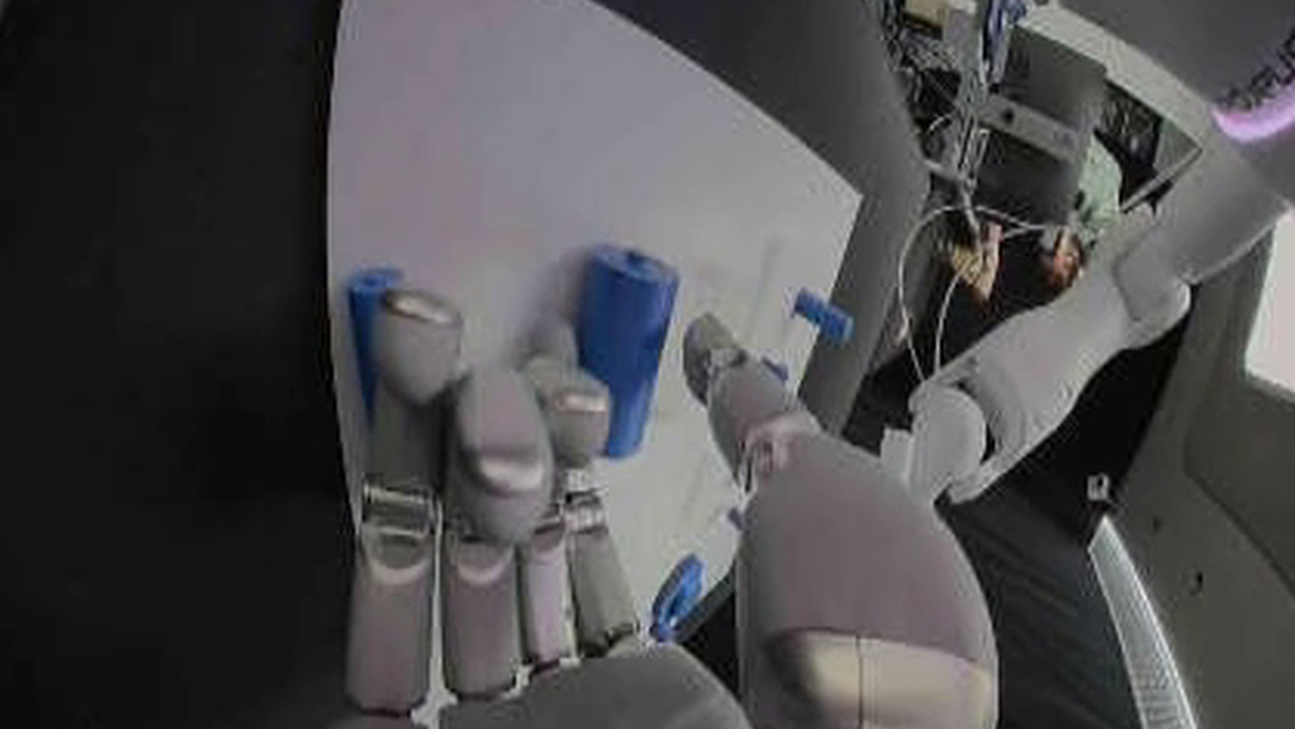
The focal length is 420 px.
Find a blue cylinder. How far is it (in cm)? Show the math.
Pixel: (625, 316)
Endpoints: (579, 343), (660, 362)
Apparent size = √((660 − 579)² + (362 − 343)²) = 83 px
Real size ≈ 2.9 cm
Distance from the camera = focal length × real size ÷ apparent size = 420 × 2.9 ÷ 83 = 14.7 cm
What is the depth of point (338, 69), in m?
0.07
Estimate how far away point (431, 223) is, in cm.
10.1
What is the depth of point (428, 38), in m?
0.08
